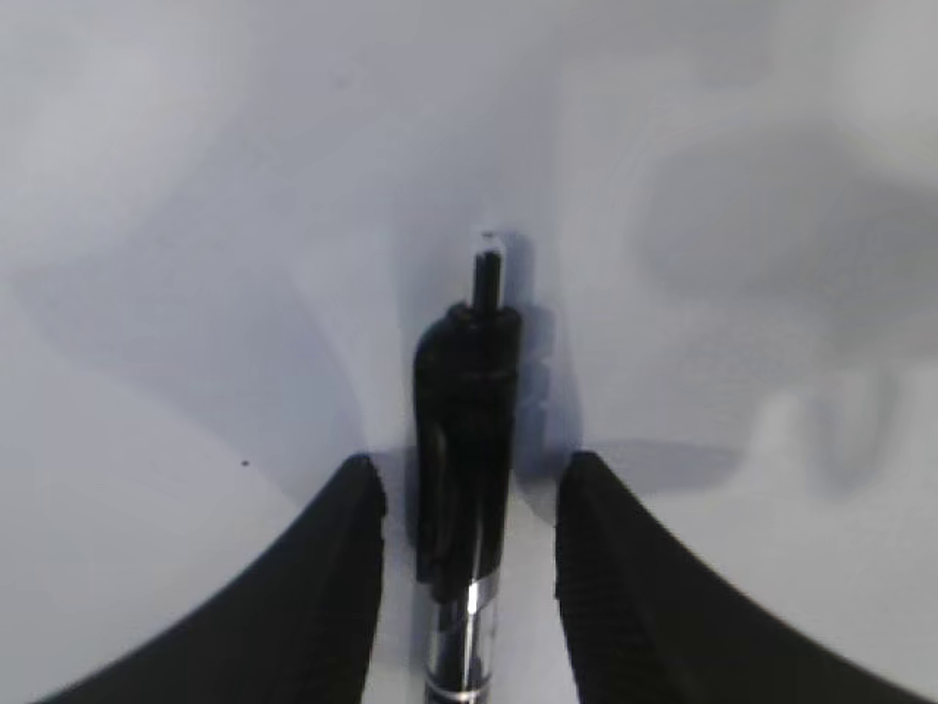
Along the tool's up/down axis, how far is the pen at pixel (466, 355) from the gripper's pointing line? (in m) Round it. Format: JSON Use signs: + is up. Answer: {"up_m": 0.03}
What's the depth of the pen in this frame? (in m) Round it. Format: JSON Answer: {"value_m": 0.10}
